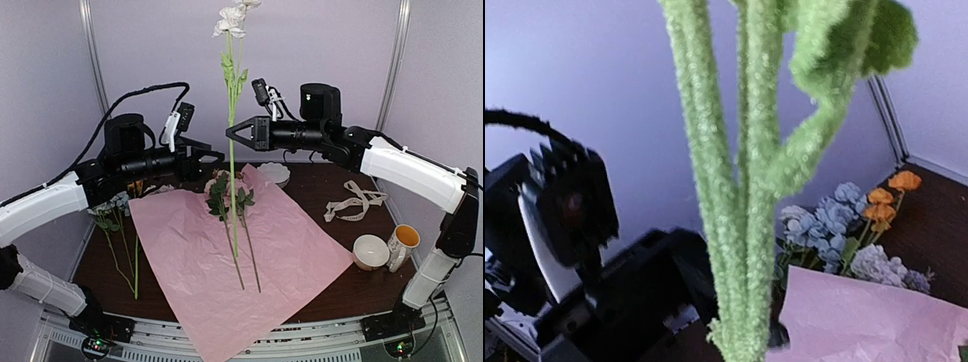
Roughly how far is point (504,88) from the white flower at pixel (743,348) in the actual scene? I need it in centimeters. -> 63.1 centimeters
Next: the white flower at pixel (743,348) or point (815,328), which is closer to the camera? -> The white flower at pixel (743,348)
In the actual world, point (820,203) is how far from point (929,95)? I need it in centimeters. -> 34.8 centimeters
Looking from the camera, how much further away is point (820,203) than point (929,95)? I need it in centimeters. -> 19.4 centimeters
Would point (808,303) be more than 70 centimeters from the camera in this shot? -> No
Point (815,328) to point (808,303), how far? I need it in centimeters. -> 3.7 centimeters
